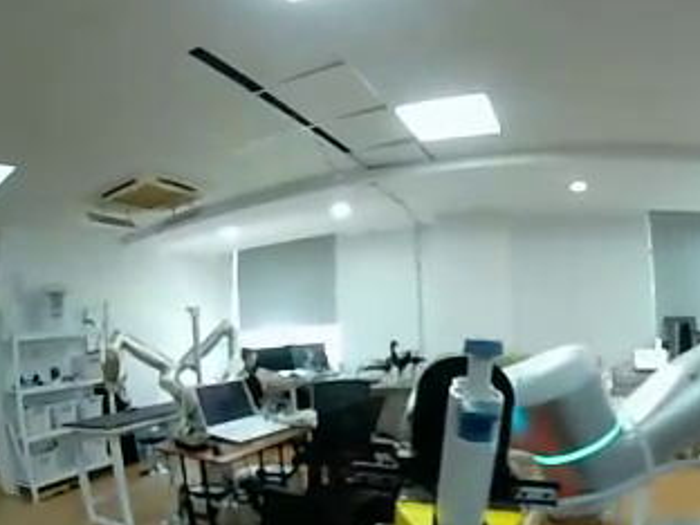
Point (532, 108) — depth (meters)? 2.892 m.
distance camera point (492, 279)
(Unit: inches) 198.8 in.
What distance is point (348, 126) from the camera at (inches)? 128.3 in.
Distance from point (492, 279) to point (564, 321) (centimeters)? 91.0 cm.
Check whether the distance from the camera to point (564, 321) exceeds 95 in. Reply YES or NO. YES.
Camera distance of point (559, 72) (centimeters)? 239.6 cm.
